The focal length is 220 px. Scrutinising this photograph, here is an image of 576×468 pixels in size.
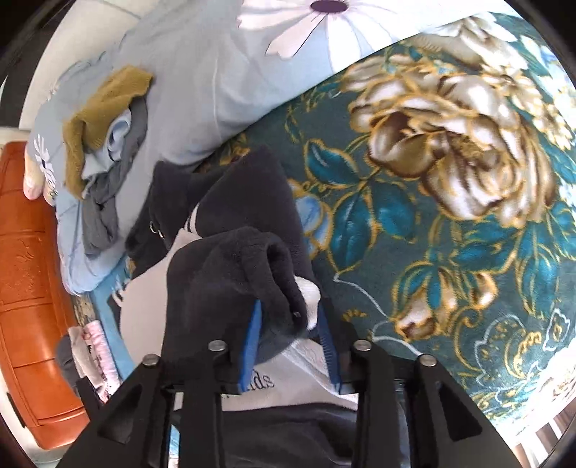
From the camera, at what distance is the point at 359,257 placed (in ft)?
0.587

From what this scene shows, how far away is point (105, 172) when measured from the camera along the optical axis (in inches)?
11.37

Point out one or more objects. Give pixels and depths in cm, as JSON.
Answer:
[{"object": "teal floral blanket", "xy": [450, 216], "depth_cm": 14.3}]

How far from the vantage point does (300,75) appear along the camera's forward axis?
0.559 feet

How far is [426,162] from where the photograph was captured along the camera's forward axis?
0.489 feet

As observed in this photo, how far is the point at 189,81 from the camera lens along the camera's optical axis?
19.3 centimetres

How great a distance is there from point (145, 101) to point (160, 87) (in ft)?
0.164

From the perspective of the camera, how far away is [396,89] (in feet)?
0.498

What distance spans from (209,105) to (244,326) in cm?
22.6

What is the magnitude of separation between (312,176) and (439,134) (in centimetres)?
12.7

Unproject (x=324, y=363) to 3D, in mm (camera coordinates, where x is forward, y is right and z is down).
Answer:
(157, 30, 92)

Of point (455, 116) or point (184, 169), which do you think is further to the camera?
point (184, 169)

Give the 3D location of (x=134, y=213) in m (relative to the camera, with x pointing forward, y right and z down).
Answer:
(0.274, -0.227, -0.050)

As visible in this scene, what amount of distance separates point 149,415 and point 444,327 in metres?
0.206

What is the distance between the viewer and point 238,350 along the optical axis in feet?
0.253

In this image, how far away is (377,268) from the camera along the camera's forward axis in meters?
0.173

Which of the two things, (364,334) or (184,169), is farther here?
(184,169)
